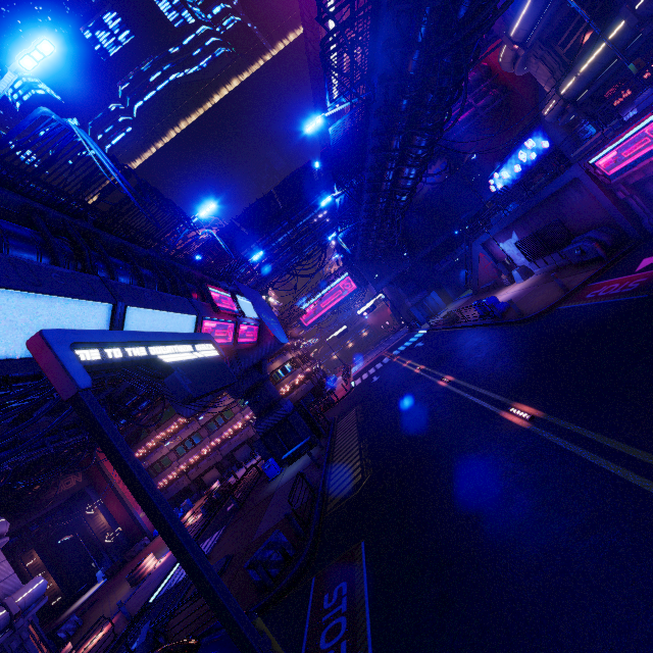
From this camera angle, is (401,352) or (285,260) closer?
(285,260)

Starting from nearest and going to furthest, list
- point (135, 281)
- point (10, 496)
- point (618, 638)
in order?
1. point (618, 638)
2. point (135, 281)
3. point (10, 496)

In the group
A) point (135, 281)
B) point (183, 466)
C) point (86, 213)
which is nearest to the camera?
point (86, 213)

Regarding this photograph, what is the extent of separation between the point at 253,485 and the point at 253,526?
9703mm

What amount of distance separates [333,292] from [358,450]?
48945 millimetres

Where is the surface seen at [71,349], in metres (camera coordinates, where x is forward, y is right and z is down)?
(4.57, -3.56, 0.32)

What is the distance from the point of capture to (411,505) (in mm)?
9289

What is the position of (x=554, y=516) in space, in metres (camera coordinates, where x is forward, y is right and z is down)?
(5.97, 4.17, 3.48)

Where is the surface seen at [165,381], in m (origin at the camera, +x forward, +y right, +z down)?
(6.42, -3.16, 1.07)

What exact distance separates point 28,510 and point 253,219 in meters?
34.0

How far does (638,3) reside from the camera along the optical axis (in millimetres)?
14359

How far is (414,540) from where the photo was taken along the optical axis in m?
7.93

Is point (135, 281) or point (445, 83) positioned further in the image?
point (445, 83)

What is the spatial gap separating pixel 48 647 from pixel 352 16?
37259mm

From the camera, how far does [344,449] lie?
1845 cm

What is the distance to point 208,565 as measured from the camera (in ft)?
13.6

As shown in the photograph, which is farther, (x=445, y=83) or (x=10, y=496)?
(x=10, y=496)

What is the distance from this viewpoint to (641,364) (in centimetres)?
800

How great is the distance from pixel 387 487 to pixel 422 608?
509cm

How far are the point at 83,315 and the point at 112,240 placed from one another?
4403 mm

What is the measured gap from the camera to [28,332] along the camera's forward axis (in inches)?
267

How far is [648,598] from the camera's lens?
13.5ft

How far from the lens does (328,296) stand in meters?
63.9
